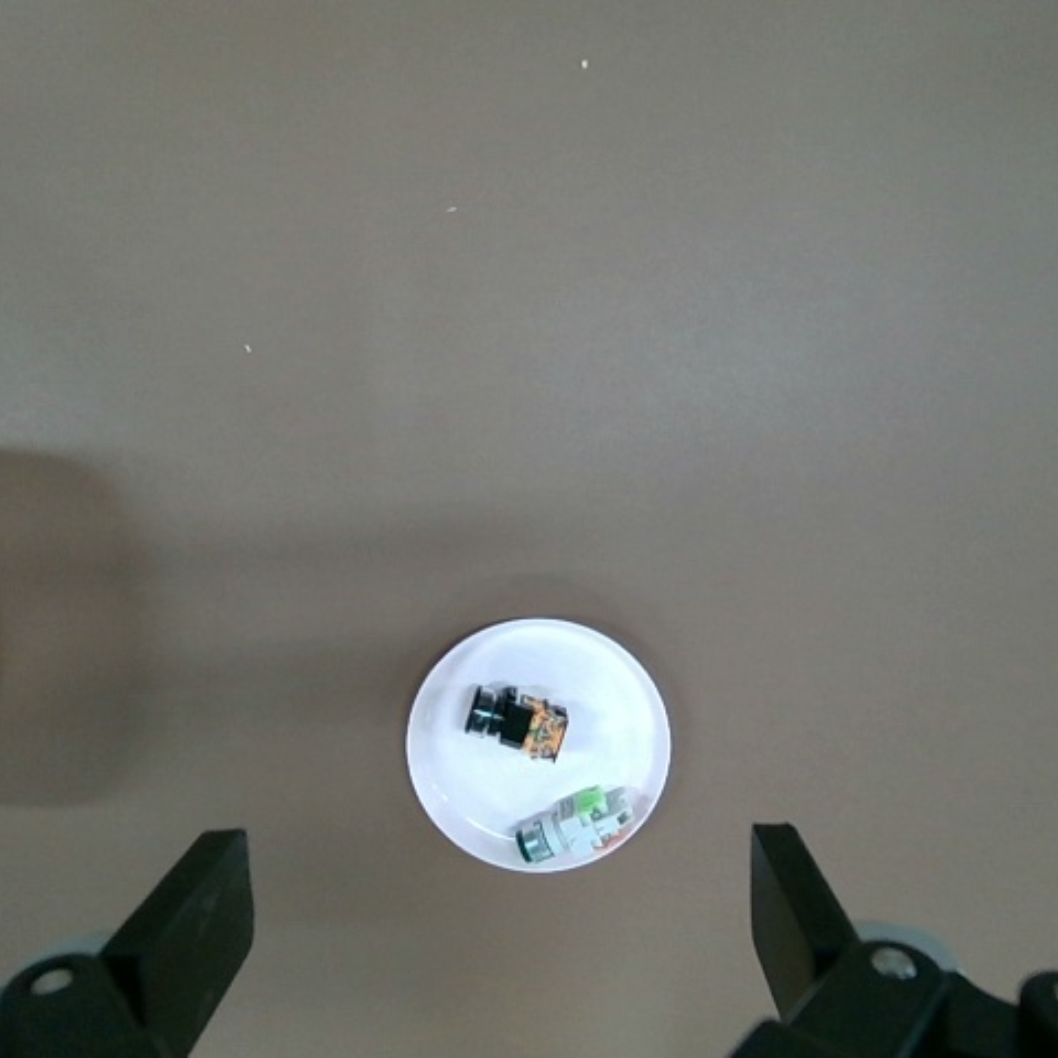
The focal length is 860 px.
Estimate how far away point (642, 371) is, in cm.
58.2
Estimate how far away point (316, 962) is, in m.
0.630
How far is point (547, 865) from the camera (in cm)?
59.8
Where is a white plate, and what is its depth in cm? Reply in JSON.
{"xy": [474, 783], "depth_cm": 61.3}
